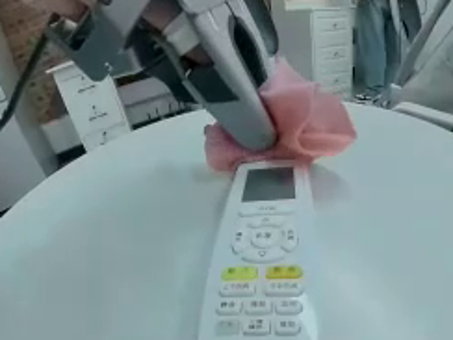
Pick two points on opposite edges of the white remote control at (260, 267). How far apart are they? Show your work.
Physical size ≈ 4.7 cm
Edges: (210, 267), (310, 267)
Apparent size = 310 - 210 = 100 px
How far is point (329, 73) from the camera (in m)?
2.17
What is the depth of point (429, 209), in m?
0.17
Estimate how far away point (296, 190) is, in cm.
16.3
